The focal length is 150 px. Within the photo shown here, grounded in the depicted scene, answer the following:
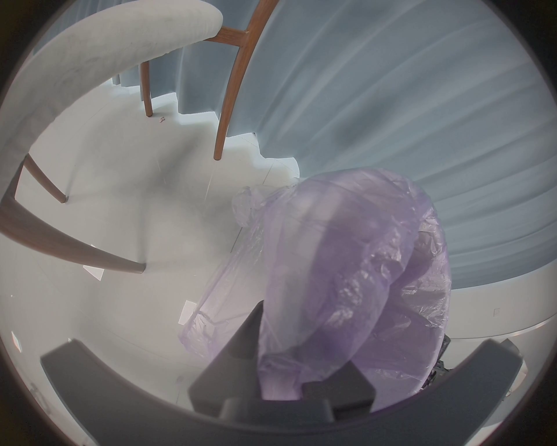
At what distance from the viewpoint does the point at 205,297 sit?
380 millimetres

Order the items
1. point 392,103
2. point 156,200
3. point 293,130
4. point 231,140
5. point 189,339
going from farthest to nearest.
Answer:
point 231,140
point 293,130
point 156,200
point 189,339
point 392,103

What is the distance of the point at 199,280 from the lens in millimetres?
386

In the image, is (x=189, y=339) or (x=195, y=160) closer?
(x=189, y=339)

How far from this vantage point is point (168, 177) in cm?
40.2

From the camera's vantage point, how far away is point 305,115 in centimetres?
37.7

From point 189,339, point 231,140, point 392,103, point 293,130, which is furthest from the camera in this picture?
point 231,140

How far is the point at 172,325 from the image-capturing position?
31.3 centimetres

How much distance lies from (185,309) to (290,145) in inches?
25.27

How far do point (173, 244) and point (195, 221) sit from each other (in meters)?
0.10

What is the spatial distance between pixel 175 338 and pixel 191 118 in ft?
2.54

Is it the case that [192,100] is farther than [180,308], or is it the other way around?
[192,100]

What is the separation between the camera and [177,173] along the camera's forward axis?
1.380ft

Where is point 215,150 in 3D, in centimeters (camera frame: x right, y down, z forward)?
(-21.0, -24.9, 45.8)

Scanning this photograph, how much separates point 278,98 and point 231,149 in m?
0.26

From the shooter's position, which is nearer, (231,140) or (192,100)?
(192,100)

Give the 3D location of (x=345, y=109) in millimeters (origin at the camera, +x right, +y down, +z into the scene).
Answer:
(205, -348, 364)

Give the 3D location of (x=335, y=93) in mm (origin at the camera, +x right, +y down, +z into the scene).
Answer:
(152, -343, 301)

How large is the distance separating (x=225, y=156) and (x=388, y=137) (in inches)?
21.68

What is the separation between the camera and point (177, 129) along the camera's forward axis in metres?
0.44

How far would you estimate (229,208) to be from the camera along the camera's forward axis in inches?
19.10

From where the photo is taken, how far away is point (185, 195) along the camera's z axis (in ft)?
1.38

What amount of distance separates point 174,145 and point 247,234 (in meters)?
0.41
